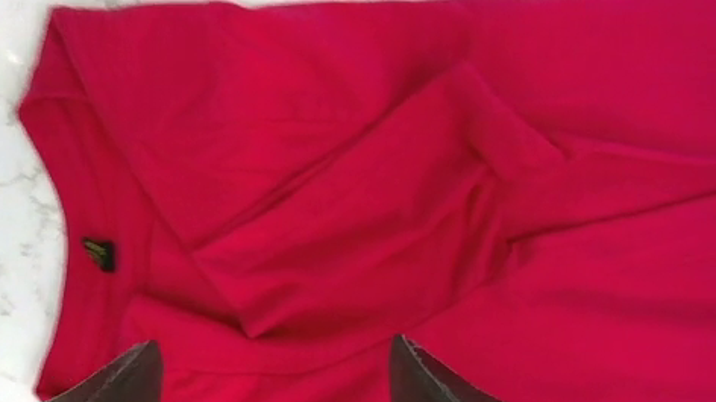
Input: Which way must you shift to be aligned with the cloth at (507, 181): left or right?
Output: right
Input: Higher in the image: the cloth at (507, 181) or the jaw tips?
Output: the cloth at (507, 181)
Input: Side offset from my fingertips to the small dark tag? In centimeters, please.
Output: left by 8.8
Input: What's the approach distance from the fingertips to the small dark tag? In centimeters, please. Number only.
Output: 12.2
